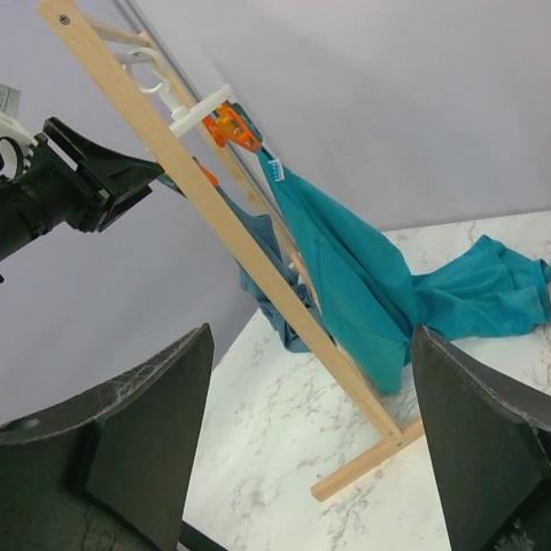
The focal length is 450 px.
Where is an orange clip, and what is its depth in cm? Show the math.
Pixel: (226, 126)
Edge pixels: (218, 145), (245, 122)
Apparent size = sqrt((245 - 218)^2 + (145 - 122)^2) = 35 px
Real size ≈ 4.1 cm
Depth = focal length * real size / apparent size = 450 * 4.1 / 35 = 52.7 cm
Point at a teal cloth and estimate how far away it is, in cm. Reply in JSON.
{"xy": [491, 293], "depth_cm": 70.1}
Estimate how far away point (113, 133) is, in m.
0.916
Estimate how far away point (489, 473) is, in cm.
8.3
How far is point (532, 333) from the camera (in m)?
0.626
